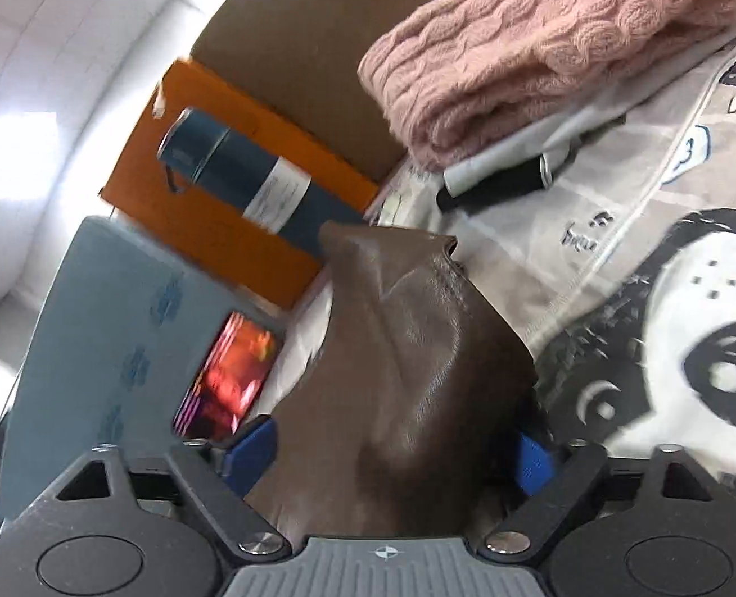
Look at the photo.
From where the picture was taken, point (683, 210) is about 4.7 inches away.
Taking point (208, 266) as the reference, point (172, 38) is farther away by 98.2 inches.
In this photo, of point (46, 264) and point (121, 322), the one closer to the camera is point (121, 322).
